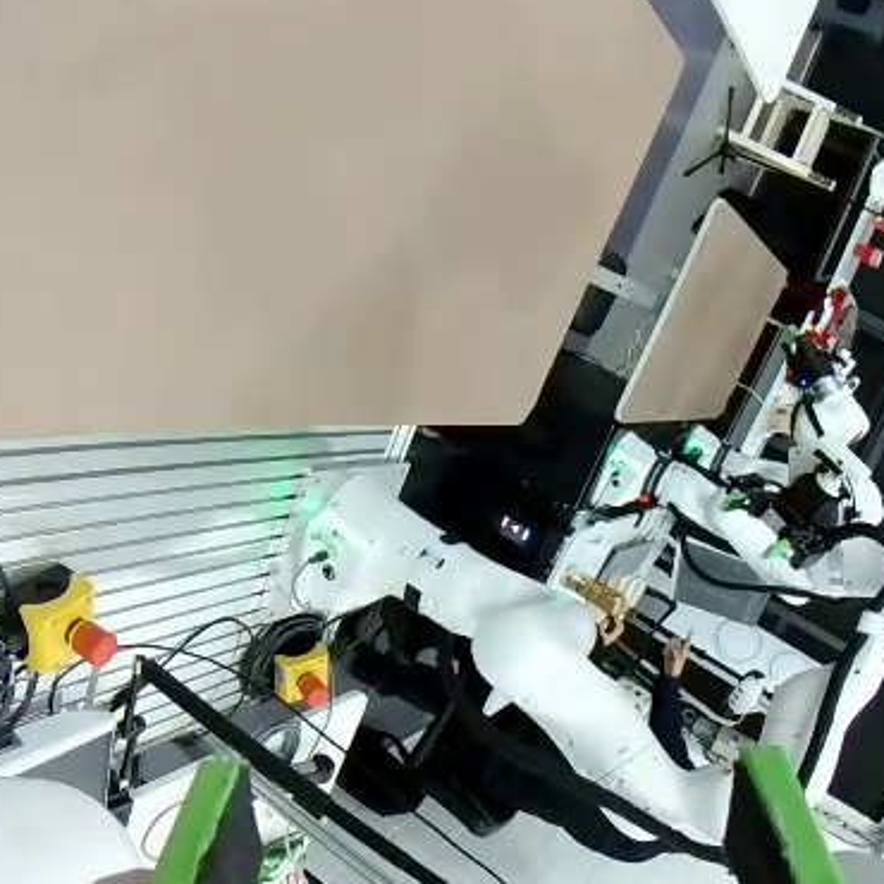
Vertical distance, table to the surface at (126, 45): 0.0 centimeters.
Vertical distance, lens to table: 46.3 centimeters.
